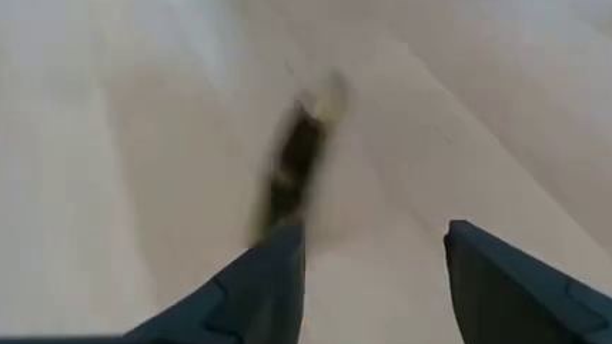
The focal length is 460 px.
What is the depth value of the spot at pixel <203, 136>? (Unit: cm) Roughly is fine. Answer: 21 centimeters
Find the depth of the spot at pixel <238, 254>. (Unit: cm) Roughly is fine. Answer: 17 centimeters
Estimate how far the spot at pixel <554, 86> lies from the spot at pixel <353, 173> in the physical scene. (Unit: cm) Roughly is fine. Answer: 10 centimeters
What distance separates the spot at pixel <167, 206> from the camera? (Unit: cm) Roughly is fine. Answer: 18 centimeters
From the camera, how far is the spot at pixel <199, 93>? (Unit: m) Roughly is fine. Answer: 0.22 meters
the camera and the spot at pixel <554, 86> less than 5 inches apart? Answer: nope
